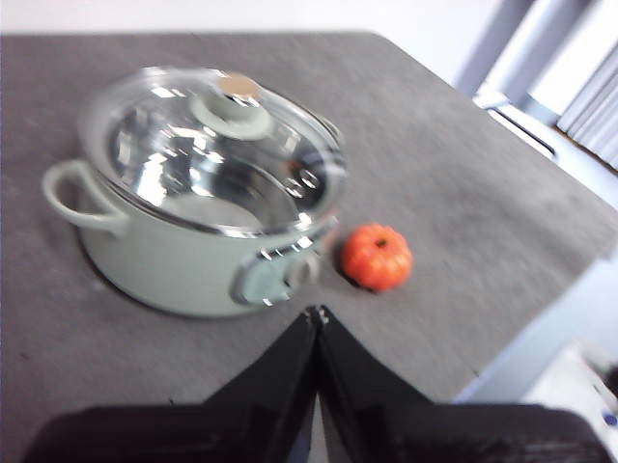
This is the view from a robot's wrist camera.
Would a leftward swipe starting at the orange pumpkin, as seen by the camera, head toward the lid?
yes
Is it wrong to say that the lid sits left of the orange pumpkin from the camera's point of view?
no
Turn the image a quarter turn counterclockwise. Which of the lid or the orange pumpkin would then be further right?
the orange pumpkin
For a product photo, which of the orange pumpkin or the pot at pixel (x=209, y=178) would fit in the smaller light tent?
the orange pumpkin
Were the photo printed and hung upside down on a wall, which of the orange pumpkin or the lid would be seen nearer the ceiling?
the orange pumpkin
If a short strip of tape had to go all the way around its width, which is it less likely to reach around, the orange pumpkin or the pot at pixel (x=209, y=178)?
the pot
